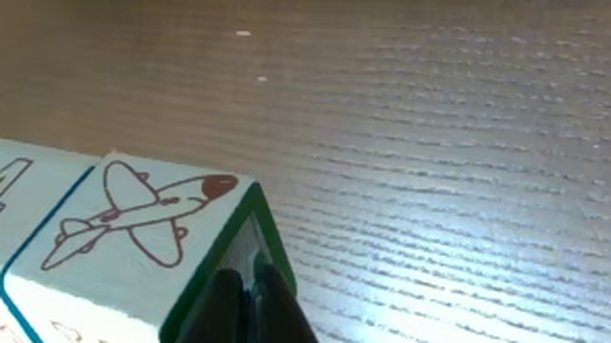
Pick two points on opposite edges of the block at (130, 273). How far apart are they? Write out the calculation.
True size ≈ 4.0 cm
Endpoints: (43, 342), (252, 180)
Size in pixels = sqrt((252 - 43)^2 + (342 - 180)^2) = 264 px
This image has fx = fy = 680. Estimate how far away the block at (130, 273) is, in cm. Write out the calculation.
Depth = focal length * true size / size in pixels = 680 * 4.0 / 264 = 10.3 cm
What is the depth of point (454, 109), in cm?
20.3
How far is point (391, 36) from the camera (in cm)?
21.2
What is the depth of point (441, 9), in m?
0.203
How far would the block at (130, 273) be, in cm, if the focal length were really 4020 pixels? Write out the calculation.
Depth = focal length * true size / size in pixels = 4020 * 4.0 / 264 = 60.9 cm
